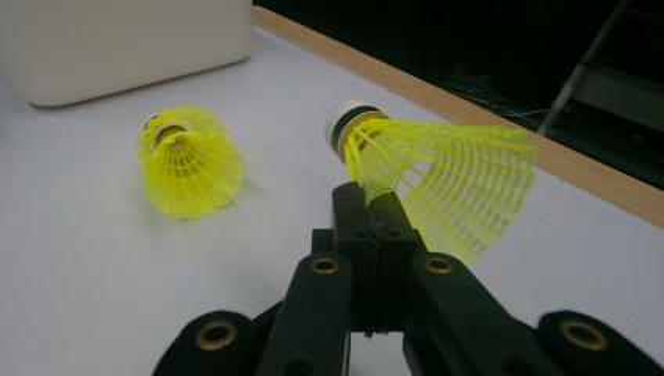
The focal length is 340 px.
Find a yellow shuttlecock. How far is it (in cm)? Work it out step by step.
Location: (190, 159)
Opposite edges: (179, 108), (201, 214)
Span in the image = sqrt((201 - 179)**2 + (214 - 108)**2) = 108 px
Real span ~ 7.6 cm
Depth = focal length * real span / span in the image = 340 * 7.6 / 108 = 23.9 cm
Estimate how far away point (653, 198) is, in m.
0.325
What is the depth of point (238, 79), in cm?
38.7
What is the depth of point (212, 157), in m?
0.252
